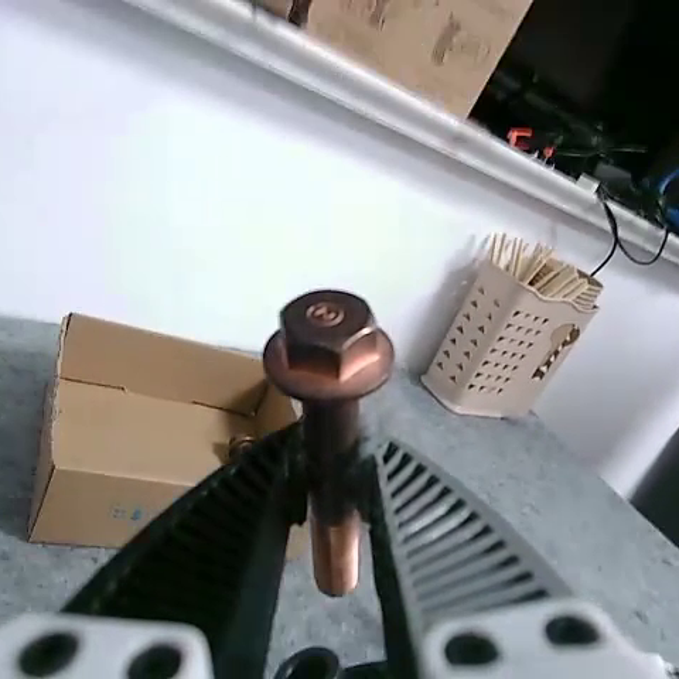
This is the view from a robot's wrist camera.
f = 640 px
From the lens, the cream perforated holder at (x=509, y=338) is about 63 centimetres away.
Side to side, the width of the cream perforated holder at (x=509, y=338) is about 12 centimetres.
